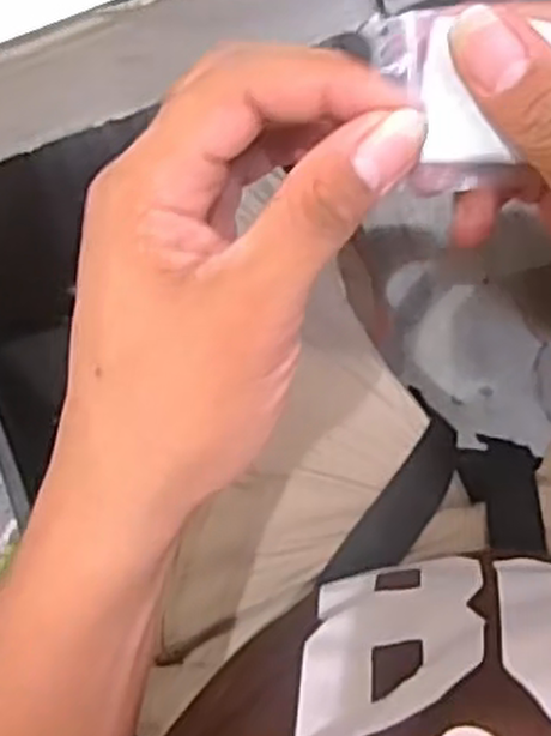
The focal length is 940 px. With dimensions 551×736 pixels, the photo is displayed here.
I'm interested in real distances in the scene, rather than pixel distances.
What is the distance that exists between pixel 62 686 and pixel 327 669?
0.11m

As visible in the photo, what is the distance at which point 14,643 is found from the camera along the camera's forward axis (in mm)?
277

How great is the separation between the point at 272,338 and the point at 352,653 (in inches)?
6.77

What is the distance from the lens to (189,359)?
9.41 inches

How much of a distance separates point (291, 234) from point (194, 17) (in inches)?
6.99

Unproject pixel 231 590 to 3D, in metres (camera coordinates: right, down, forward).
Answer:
(-0.023, 0.118, 0.521)

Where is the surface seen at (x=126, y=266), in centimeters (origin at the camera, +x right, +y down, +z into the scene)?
(-3.8, -2.7, 24.1)

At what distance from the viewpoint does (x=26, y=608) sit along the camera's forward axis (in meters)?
0.28

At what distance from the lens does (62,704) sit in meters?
0.29

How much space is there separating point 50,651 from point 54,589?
0.80 inches

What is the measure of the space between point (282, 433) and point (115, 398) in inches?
11.62

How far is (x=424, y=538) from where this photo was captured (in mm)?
525

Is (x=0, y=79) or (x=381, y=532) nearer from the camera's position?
(x=0, y=79)

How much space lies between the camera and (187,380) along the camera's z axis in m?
0.24

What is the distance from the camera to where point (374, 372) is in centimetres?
59.5

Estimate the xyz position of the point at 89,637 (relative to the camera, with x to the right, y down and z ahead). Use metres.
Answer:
(-0.053, 0.077, 0.282)

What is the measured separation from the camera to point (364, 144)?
0.24m

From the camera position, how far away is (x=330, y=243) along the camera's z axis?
0.785 feet

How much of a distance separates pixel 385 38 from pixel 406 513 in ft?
1.14
